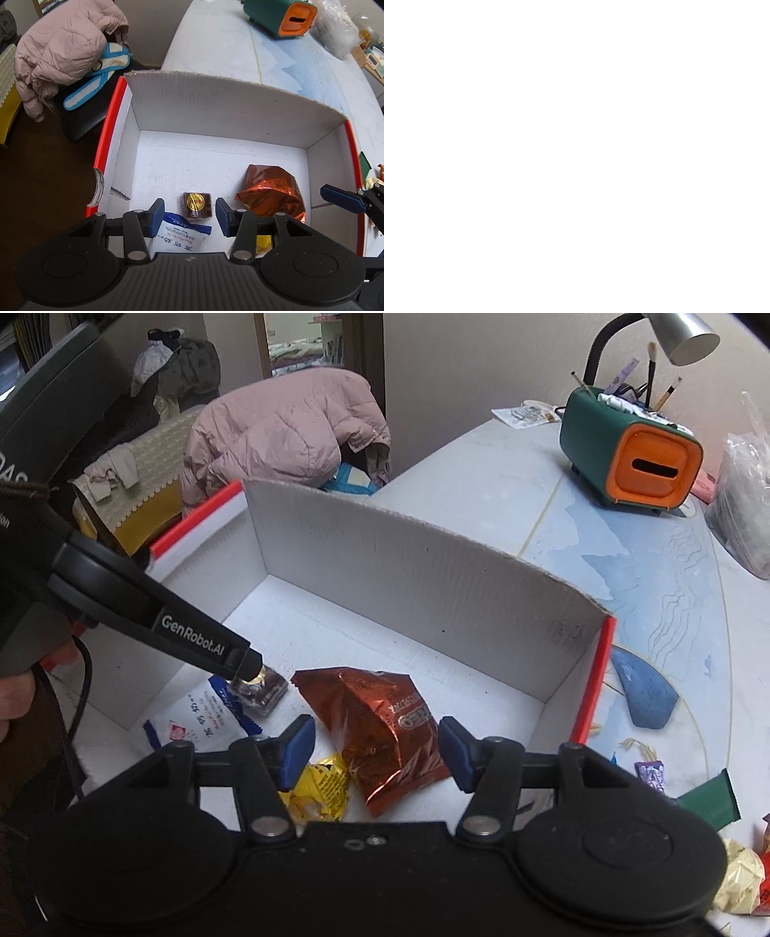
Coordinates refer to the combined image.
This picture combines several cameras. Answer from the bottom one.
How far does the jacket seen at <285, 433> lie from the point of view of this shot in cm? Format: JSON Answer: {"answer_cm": 70.7}
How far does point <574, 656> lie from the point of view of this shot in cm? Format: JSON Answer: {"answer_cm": 19.6}
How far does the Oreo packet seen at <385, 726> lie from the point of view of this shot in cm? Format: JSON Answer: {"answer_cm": 17.7}
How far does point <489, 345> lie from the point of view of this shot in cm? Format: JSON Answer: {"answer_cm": 67.7}
